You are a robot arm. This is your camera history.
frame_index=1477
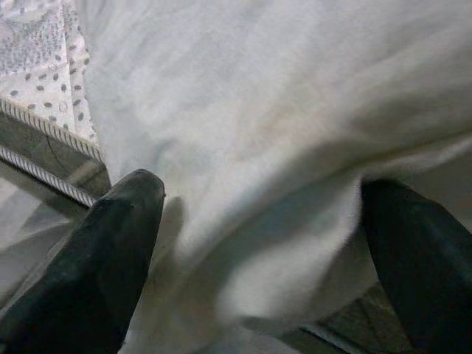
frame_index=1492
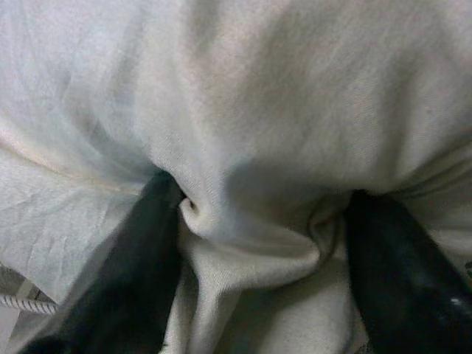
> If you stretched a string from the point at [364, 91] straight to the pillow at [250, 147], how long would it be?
0.022 m
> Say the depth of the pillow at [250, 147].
0.055 m
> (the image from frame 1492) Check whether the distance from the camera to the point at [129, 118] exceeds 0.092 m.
no
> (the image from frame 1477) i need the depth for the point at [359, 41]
0.068 m
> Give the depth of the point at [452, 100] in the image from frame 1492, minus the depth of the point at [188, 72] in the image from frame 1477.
-0.057 m
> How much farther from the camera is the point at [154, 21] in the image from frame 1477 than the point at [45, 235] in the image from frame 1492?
0.025 m
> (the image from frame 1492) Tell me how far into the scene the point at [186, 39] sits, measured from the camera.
0.054 m
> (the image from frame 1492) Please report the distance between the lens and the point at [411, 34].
0.051 m
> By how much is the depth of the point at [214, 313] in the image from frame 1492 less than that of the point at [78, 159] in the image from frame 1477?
0.193 m
